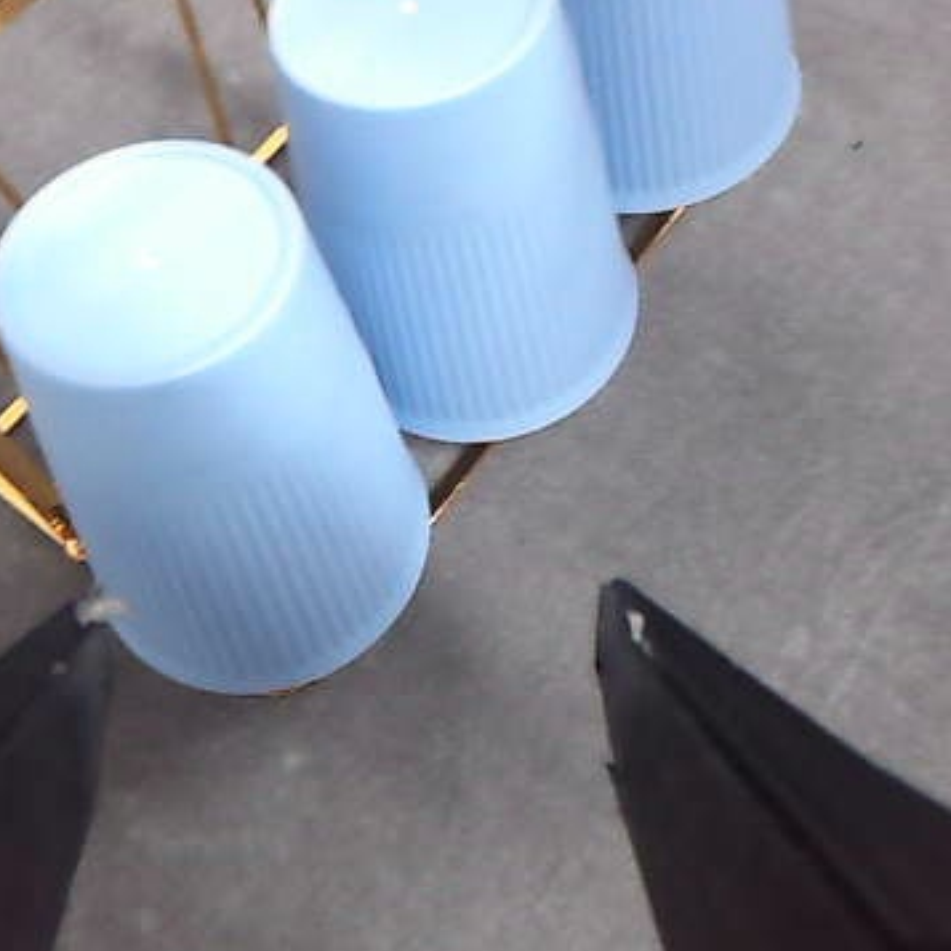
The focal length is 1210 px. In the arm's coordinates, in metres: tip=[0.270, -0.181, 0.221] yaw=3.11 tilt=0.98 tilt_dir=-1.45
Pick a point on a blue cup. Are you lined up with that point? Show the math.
Blue cup: pixel (222, 446)
Going straight down, the gripper lands at: (553, 939)
Error right in the image ≈ -0.038 m
Error up in the image ≈ 0.059 m
Image right, in the arm's axes = (cos(yaw), sin(yaw)) = (cos(3.11), sin(3.11)) = (-1.000, 0.032)
Image up, in the arm's axes = (-sin(yaw), cos(yaw)) = (-0.032, -1.000)
Move = error right × image right + error up × image up = -0.038 × (-1.000, 0.032) + 0.059 × (-0.032, -1.000) = (0.036, -0.060) m
New position = tip + move = (0.270, -0.181) + (0.036, -0.060) = (0.306, -0.241) m
Length of the move = √(0.036² + (-0.060)²) = 0.070 m
Lined up (within 0.02 m)? 0.070 ≥ 0.02, so no
